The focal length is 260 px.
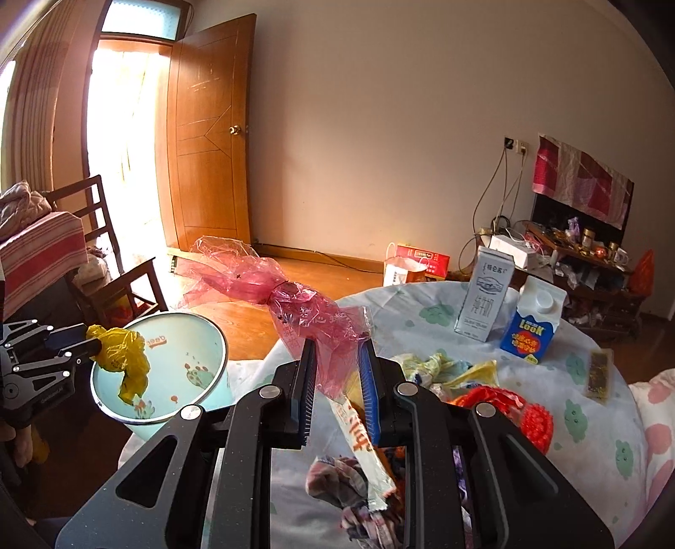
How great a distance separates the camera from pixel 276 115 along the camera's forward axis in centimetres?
147.5

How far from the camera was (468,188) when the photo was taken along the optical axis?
139.4cm

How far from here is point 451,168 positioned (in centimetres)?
137.6

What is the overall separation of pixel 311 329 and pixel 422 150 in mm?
1578

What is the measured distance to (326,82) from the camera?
1.310 meters

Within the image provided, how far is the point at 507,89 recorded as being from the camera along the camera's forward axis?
1.011m

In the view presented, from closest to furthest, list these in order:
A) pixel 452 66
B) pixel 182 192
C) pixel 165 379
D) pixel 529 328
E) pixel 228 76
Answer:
pixel 529 328 → pixel 165 379 → pixel 452 66 → pixel 228 76 → pixel 182 192

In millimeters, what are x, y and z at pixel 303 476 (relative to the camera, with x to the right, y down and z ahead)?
(-25, 166, 170)

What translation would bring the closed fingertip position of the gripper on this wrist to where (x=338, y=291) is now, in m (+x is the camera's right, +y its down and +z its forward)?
(0.029, 0.052, 1.435)

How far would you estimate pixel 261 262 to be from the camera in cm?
14.3

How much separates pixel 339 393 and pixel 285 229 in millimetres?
1809

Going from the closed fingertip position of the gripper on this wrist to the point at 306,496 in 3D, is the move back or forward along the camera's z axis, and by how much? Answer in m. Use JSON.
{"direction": "forward", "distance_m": 0.023}

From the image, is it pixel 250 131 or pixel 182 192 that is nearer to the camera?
pixel 250 131

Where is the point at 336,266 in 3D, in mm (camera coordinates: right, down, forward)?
(20, -75, 1850)

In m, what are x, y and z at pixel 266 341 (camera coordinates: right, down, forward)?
(-0.319, 0.307, 1.184)

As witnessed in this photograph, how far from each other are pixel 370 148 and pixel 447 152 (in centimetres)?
47.9

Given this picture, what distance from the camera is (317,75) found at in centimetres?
129.5

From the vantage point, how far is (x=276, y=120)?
58.78 inches

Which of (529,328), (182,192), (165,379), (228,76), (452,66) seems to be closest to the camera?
(529,328)

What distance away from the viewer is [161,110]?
57.51 inches

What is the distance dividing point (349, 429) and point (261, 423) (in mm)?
143

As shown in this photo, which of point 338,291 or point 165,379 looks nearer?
point 165,379

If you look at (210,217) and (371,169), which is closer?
(371,169)

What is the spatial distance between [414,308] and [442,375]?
16.1 cm

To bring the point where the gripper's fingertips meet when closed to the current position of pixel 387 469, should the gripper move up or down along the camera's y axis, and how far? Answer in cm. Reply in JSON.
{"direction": "down", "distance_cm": 8.2}

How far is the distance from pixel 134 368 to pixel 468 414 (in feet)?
0.838

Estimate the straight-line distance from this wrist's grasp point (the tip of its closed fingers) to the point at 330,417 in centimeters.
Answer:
14.3
